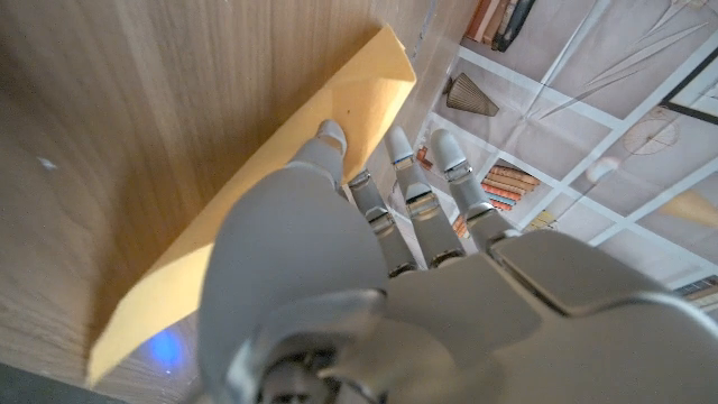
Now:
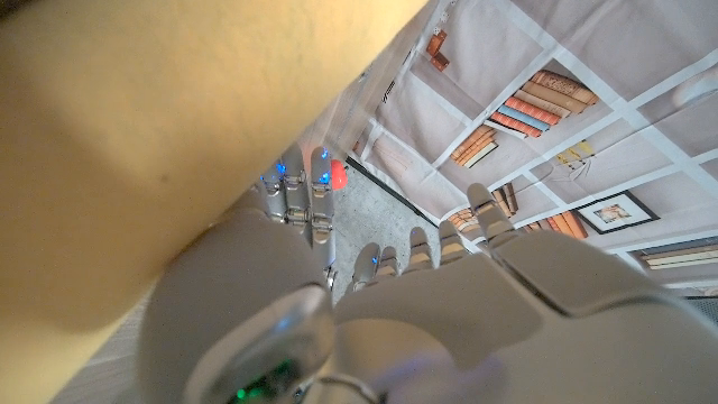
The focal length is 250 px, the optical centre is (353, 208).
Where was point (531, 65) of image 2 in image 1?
[487, 163]
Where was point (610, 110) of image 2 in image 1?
[551, 187]
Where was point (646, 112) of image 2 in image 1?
[576, 187]
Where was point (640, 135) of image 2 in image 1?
[580, 203]
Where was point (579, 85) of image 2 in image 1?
[523, 173]
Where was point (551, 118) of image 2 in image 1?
[514, 196]
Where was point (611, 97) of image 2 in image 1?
[547, 179]
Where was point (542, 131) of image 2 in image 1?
[512, 206]
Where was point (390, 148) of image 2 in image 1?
[403, 227]
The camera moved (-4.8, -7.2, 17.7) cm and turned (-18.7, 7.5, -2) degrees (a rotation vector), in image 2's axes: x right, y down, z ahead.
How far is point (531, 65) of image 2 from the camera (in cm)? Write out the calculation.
Match in image 1: (487, 163)
Lens distortion: small, but non-square pixels can throw off triangulation
Estimated depth ≈ 45.2 cm
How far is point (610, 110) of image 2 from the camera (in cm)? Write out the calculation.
Match in image 1: (551, 187)
Lens distortion: small, but non-square pixels can throw off triangulation
Estimated depth ≈ 43.5 cm
